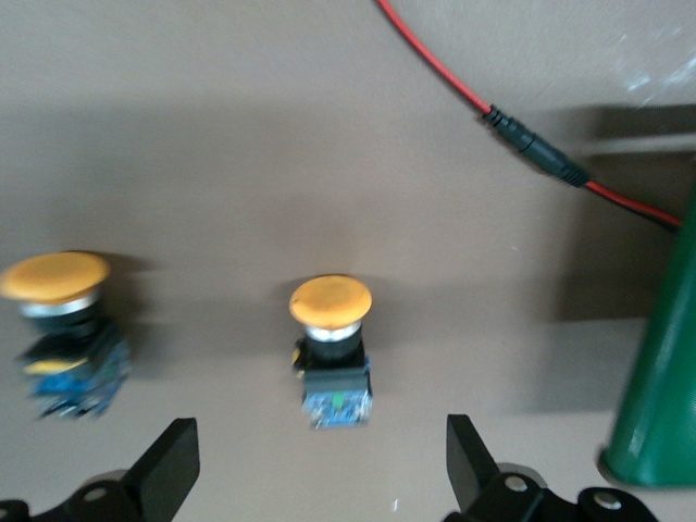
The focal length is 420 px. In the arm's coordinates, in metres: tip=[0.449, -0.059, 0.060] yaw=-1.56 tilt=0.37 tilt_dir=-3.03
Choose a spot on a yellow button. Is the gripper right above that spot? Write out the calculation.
Yellow button: pixel (330, 301)
Where the gripper would land: (325, 351)
Gap right in the picture ≈ 0.003 m
Gap up in the picture ≈ 0.024 m
Picture right, in the arm's axes = (cos(yaw), sin(yaw)) = (cos(-1.56), sin(-1.56)) = (0.011, -1.000)
Picture up, in the arm's axes = (-sin(yaw), cos(yaw)) = (1.000, 0.011)
Move = gap right · picture right + gap up · picture up = 0.003 · (0.011, -1.000) + 0.024 · (1.000, 0.011) = (0.024, -0.003) m
New position = tip + move = (0.449, -0.059) + (0.024, -0.003) = (0.473, -0.062) m
Length of the move = √(0.024² + (-0.003)²) = 0.024 m
Lined up (within 0.02 m)? 0.024 ≥ 0.02, so no
